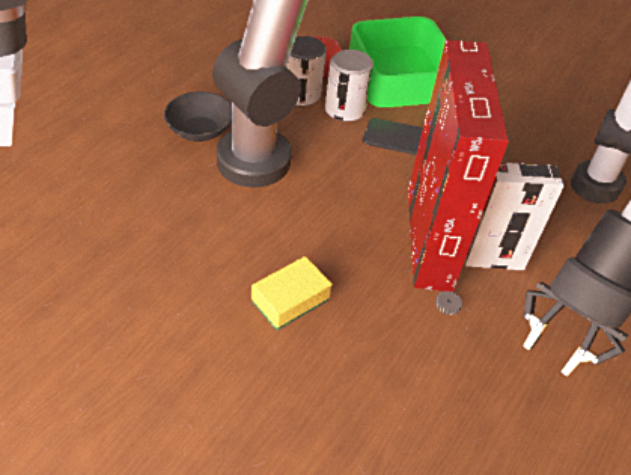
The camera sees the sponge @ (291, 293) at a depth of 97.7 centimetres.
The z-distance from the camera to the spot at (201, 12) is 152.0 centimetres.
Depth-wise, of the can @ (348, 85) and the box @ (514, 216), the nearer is the box.
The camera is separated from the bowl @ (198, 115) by 127.0 centimetres.
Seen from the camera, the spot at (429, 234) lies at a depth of 96.8 centimetres.
